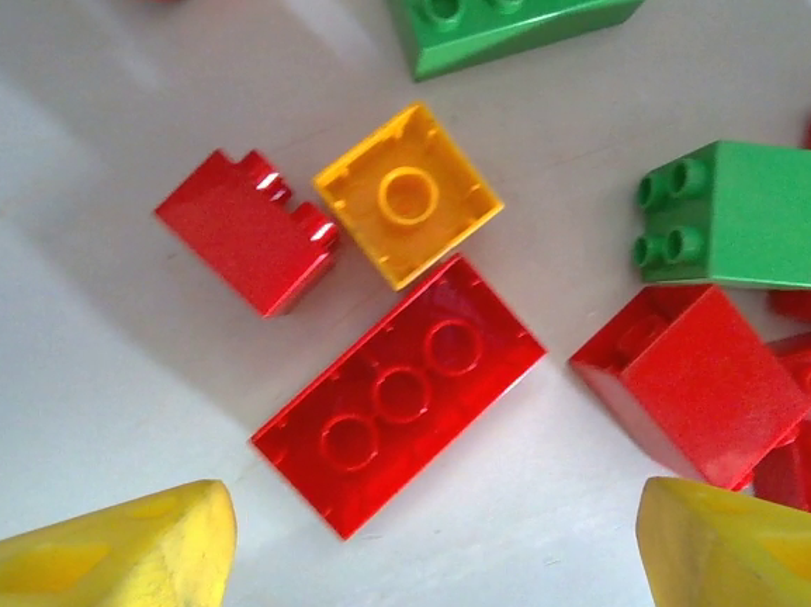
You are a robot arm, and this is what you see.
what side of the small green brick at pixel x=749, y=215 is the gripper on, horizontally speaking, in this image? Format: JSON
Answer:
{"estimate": "left"}
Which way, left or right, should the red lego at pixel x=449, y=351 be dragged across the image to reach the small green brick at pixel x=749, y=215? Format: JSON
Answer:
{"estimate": "right"}
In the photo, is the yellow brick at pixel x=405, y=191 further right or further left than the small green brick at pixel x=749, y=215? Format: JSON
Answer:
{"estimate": "left"}
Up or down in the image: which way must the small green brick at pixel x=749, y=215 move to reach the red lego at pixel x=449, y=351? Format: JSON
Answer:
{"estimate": "down"}
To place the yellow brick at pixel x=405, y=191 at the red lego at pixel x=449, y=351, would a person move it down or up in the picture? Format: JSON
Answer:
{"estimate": "down"}
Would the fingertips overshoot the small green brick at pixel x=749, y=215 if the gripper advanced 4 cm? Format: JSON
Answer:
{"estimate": false}
